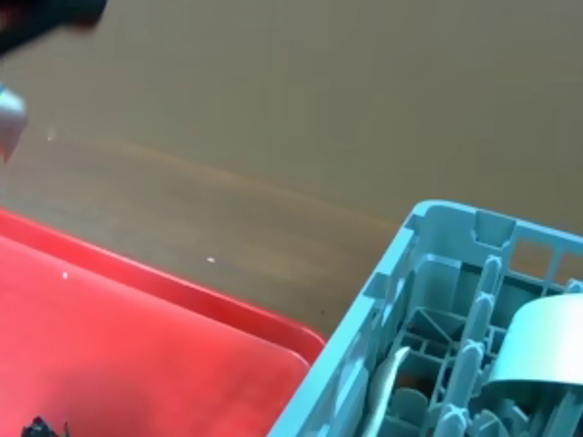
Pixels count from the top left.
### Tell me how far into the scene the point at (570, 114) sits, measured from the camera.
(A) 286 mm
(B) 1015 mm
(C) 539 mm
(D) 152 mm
(C)

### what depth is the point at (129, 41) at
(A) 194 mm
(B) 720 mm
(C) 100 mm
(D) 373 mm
(B)

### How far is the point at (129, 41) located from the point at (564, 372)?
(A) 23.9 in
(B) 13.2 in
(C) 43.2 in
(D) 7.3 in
(A)

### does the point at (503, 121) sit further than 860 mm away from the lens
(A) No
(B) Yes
(A)

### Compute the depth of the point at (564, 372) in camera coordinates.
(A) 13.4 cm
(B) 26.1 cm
(B)

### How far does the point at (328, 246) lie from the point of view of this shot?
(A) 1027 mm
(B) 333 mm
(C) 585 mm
(C)

